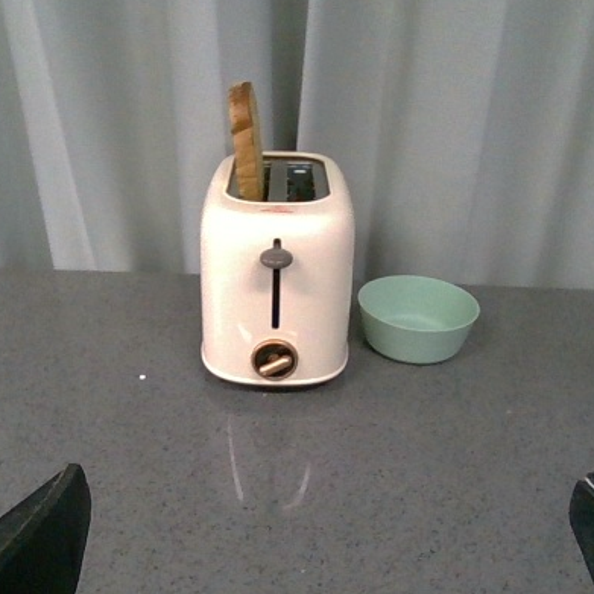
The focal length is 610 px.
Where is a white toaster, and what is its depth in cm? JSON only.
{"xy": [277, 255], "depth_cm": 44.7}
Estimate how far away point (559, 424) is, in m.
0.517
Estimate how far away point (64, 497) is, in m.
0.090
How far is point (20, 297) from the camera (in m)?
0.716
